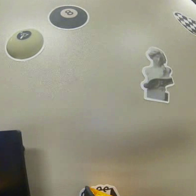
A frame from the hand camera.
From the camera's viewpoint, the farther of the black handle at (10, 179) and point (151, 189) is point (151, 189).
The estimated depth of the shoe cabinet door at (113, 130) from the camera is 15.1 cm.
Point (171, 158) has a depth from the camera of 15.1 cm.
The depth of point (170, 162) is 15.1 cm.
